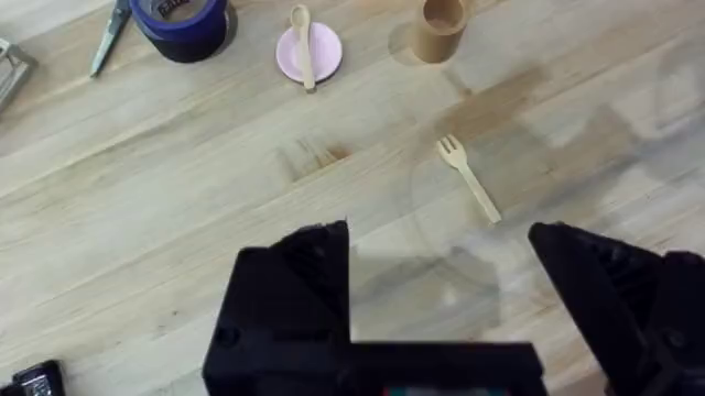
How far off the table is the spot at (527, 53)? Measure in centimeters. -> 0.0
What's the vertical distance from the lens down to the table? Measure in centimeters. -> 44.8
